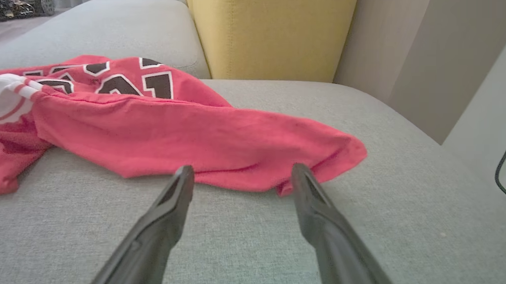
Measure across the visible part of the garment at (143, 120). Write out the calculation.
Real size ≈ 11.1 cm
Edge pixels: (143, 175), (144, 58)
Size in the image = √((144 - 143)² + (175 - 58)²) = 117 px
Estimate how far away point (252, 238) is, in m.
0.18
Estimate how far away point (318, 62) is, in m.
0.58
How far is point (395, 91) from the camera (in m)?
0.49
